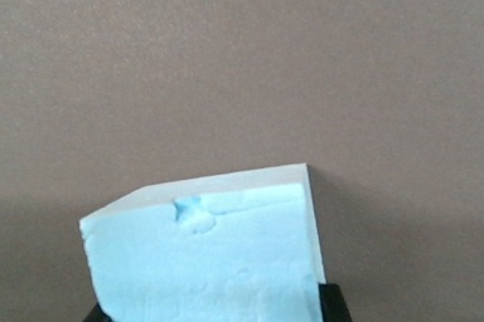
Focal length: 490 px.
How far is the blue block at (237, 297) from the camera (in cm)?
13.5
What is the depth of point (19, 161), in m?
0.19
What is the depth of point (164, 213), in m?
0.13
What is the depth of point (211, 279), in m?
0.13
